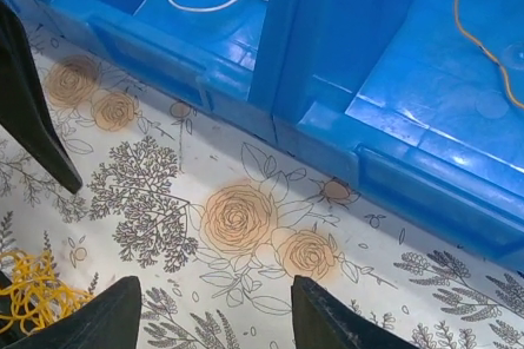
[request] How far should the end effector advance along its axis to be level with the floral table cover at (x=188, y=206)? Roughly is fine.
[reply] ~4 in
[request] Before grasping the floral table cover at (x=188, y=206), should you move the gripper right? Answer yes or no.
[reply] no
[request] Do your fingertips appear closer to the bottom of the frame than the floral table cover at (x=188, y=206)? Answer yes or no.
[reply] yes
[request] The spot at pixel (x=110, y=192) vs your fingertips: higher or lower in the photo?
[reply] higher
